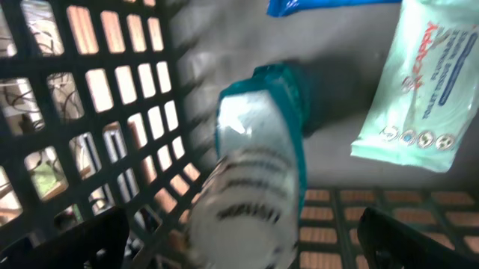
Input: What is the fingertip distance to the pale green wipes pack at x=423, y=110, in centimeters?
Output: about 16.9 centimeters
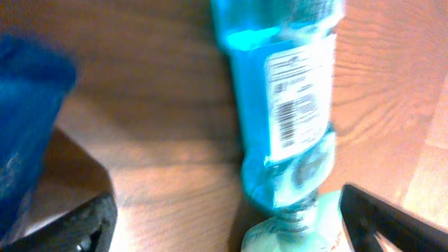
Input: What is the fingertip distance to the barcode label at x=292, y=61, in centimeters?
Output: about 7.2 centimeters
